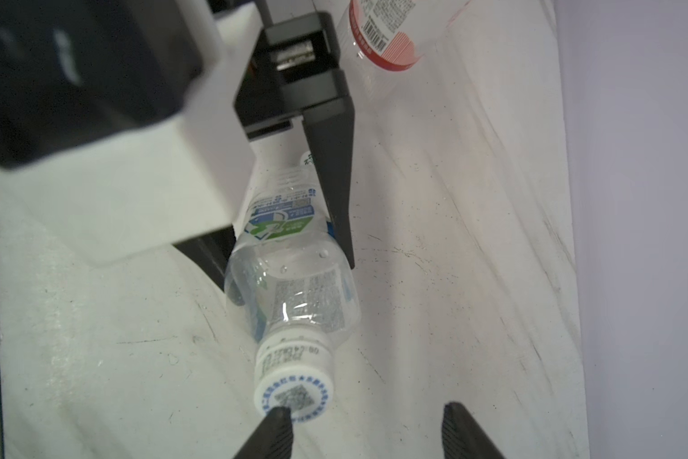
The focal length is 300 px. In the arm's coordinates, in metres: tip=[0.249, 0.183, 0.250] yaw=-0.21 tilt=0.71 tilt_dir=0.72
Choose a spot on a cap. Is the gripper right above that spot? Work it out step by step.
Cap: at (295, 386)
Spot straight below the gripper: (340, 395)
Offset right in the picture ≈ -0.016 m
Offset up in the picture ≈ 0.005 m
Picture right, in the arm's axes = (cos(yaw), sin(yaw)) = (cos(-0.21), sin(-0.21)) = (0.978, -0.208)
Picture up, in the arm's axes = (-sin(yaw), cos(yaw)) = (0.208, 0.978)
Move = offset right × picture right + offset up × picture up = -0.016 × (0.978, -0.208) + 0.005 × (0.208, 0.978) = (-0.015, 0.008) m
Goal = tip + move = (0.249, 0.183) + (-0.015, 0.008) = (0.234, 0.191) m
Length of the move = √((-0.015)² + 0.008²) = 0.017 m
Lined up (within 0.02 m)? 0.017 < 0.02, so yes
